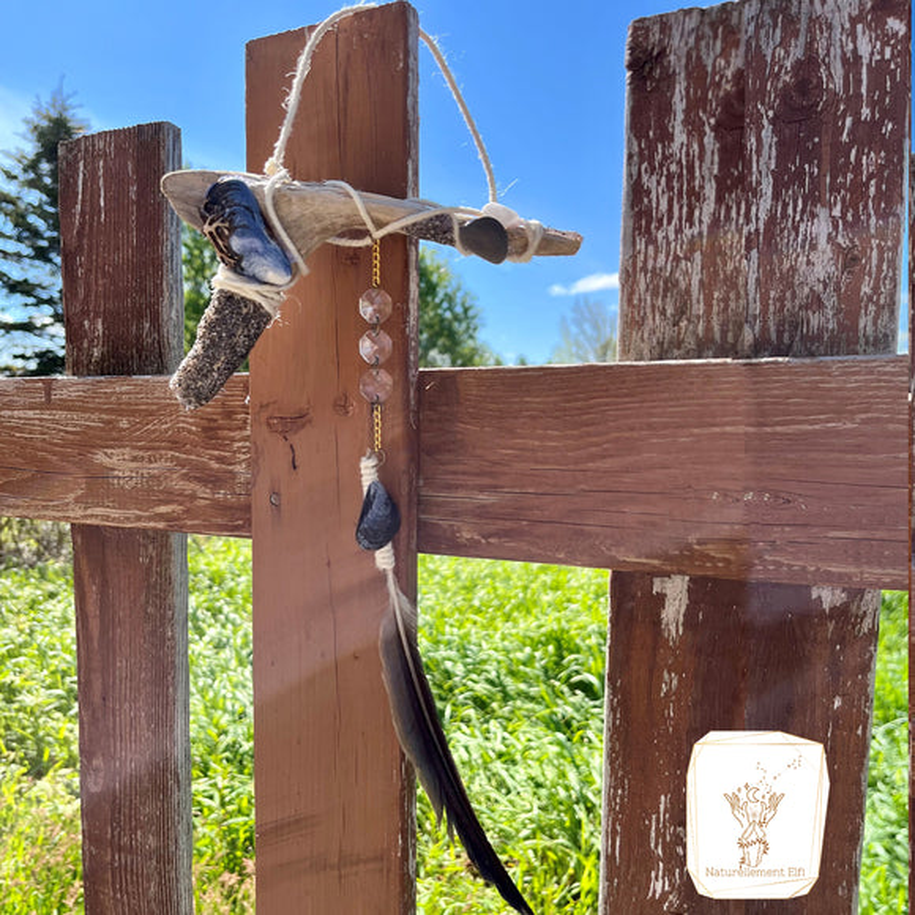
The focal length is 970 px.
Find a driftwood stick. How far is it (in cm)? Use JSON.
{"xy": [343, 215], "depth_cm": 45.6}
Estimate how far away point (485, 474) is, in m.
0.488
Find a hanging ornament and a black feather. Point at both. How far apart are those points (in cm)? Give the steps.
Hanging ornament: at (404, 628), depth: about 47.5 cm
Black feather: at (434, 745), depth: about 47.1 cm
Difference across the image: about 5.8 cm
Depth difference = 47.5 - 47.1 = 0.4 cm
Total distance = sqrt(difference across the image^2 + depth difference^2) = sqrt(5.8^2 + 0.4^2) = 5.8 cm
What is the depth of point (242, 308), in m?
0.452
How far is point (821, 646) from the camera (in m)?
0.477
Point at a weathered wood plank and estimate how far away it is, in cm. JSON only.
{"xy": [317, 496], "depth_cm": 50.6}
